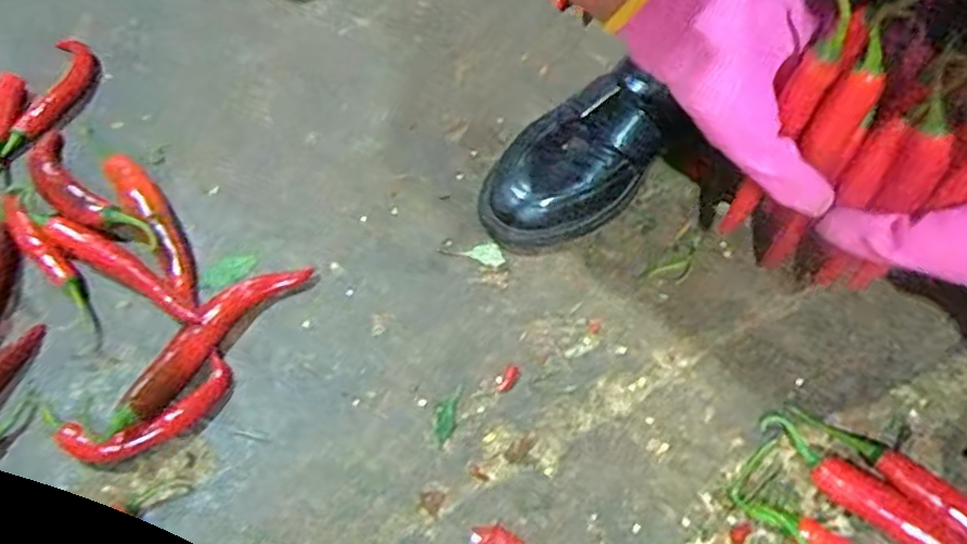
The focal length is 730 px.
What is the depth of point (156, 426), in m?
0.423
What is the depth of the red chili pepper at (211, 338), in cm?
45.3
